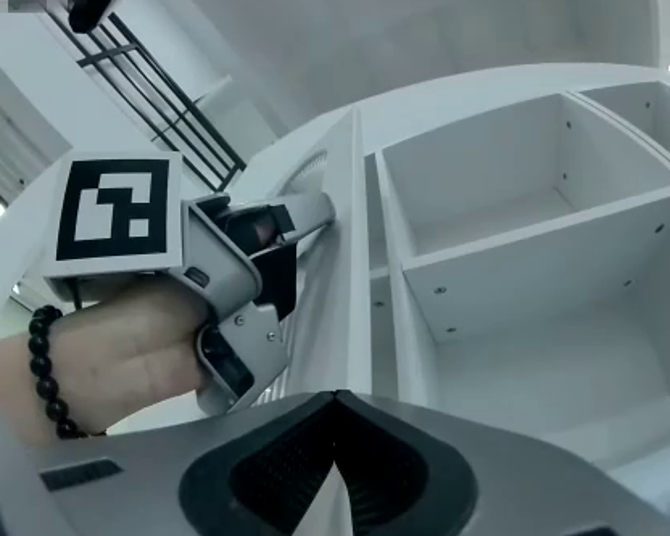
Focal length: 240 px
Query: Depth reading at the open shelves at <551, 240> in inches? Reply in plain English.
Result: The open shelves at <551, 240> appear at a camera distance of 8.3 inches.
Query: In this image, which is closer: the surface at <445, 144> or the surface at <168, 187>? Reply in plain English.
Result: Between the surface at <445, 144> and the surface at <168, 187>, the one that comes first in depth is the surface at <168, 187>.
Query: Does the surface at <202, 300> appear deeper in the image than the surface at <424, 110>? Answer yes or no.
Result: No
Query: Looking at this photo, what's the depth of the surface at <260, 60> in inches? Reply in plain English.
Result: The distance from the camera to the surface at <260, 60> comes out to 119.6 inches.
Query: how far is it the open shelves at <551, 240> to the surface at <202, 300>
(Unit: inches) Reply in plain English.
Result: The distance from the open shelves at <551, 240> to the surface at <202, 300> is 12.5 inches.
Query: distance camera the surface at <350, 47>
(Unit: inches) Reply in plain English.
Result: The camera sees the surface at <350, 47> at a depth of 125.3 inches.
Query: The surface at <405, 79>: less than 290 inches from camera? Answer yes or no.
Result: Yes
